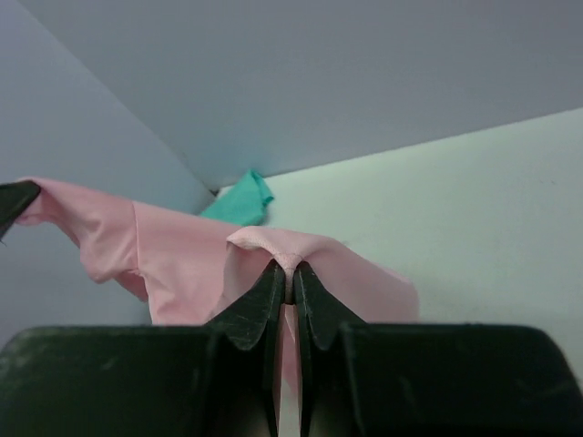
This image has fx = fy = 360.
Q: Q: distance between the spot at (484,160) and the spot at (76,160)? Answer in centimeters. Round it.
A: 87 cm
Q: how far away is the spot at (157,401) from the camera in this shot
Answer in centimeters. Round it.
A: 3 cm
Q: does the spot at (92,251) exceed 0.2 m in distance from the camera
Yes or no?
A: yes
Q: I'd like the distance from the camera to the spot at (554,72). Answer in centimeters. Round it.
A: 60 cm
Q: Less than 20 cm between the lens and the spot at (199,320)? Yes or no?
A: no
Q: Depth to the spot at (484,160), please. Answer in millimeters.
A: 671 mm
